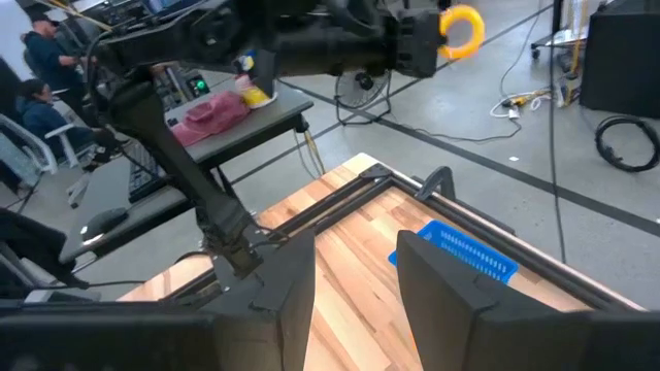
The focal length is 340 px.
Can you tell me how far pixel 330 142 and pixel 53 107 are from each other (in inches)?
108.68

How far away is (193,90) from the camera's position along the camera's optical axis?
13.556ft

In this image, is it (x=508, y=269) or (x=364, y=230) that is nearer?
(x=508, y=269)

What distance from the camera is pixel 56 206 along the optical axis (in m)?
3.480

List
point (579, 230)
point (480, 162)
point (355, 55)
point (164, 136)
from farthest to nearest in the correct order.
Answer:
1. point (480, 162)
2. point (579, 230)
3. point (164, 136)
4. point (355, 55)

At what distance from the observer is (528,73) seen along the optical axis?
2.746m

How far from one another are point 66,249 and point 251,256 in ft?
1.897

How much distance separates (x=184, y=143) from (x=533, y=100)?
7.990ft

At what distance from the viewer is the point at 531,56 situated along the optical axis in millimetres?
2971

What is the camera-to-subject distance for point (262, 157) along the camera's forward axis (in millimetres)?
3048

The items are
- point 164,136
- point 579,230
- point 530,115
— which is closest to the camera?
point 164,136

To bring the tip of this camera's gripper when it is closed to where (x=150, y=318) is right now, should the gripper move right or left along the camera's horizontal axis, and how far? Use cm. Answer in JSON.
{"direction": "left", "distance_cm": 2.9}

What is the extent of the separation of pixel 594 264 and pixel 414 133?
150.0cm

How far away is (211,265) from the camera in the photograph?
0.744 metres

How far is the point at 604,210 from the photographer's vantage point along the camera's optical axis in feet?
4.954

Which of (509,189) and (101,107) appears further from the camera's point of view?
(509,189)

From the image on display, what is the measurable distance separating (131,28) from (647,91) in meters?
2.476

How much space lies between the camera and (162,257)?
2.247 meters

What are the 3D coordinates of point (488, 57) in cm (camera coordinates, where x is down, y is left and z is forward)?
(-127.6, -157.8, 325.0)

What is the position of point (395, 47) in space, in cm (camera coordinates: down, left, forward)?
(-13.2, -6.4, 31.5)

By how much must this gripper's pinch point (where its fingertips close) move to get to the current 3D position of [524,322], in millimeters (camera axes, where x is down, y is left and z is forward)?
(3, -21, -57)

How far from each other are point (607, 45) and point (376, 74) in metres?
2.224

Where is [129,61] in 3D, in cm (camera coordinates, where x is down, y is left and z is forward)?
(-16.0, 25.0, 41.9)

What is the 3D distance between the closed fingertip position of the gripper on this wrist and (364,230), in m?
0.583

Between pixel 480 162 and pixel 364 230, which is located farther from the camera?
pixel 480 162

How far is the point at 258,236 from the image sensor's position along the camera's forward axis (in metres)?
0.717

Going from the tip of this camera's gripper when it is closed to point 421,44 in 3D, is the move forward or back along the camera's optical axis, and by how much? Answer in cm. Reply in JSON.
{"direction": "forward", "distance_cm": 17.2}
